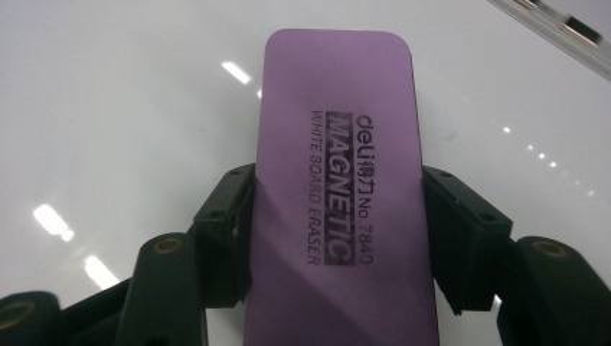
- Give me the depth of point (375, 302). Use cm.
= 7
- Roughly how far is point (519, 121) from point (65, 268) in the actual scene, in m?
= 0.19
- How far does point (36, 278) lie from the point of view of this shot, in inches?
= 4
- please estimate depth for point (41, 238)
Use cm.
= 11
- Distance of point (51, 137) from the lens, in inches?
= 5
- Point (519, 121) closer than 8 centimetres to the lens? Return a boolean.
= False
